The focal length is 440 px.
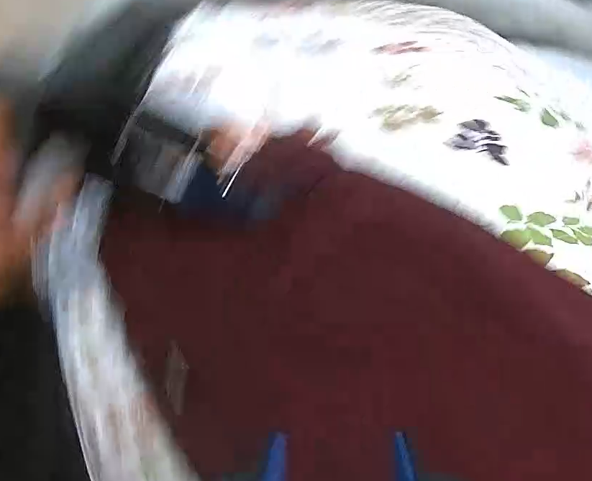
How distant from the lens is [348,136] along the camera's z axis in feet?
1.165

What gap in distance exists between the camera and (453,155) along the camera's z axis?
0.347m

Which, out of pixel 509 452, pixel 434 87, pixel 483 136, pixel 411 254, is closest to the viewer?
pixel 509 452

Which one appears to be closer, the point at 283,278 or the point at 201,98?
the point at 283,278

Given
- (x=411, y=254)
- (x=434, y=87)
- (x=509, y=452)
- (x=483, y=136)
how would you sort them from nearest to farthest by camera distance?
(x=509, y=452) → (x=411, y=254) → (x=483, y=136) → (x=434, y=87)

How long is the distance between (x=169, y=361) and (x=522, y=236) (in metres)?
0.229

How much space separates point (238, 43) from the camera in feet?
1.825

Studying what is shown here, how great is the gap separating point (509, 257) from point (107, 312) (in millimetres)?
219

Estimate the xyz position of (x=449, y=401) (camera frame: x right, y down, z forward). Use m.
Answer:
(0.060, 0.062, 0.159)

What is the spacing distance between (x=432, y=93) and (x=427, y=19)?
32.0 cm

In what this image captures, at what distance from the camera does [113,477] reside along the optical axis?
17.5 cm

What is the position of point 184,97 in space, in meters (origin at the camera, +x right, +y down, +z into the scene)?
(-0.112, -0.146, 0.420)

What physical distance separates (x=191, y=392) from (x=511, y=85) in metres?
0.531

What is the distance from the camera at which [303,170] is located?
27.6cm

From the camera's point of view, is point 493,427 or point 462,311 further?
point 462,311

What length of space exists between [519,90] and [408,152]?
0.276 metres

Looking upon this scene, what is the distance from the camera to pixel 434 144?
1.174ft

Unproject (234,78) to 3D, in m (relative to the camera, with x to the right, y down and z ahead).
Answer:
(-0.068, -0.178, 0.456)

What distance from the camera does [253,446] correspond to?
0.519 feet

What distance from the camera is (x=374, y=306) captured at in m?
0.196

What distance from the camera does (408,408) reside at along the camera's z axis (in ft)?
0.523

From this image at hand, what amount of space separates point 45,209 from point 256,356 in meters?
0.118

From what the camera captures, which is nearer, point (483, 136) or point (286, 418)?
point (286, 418)
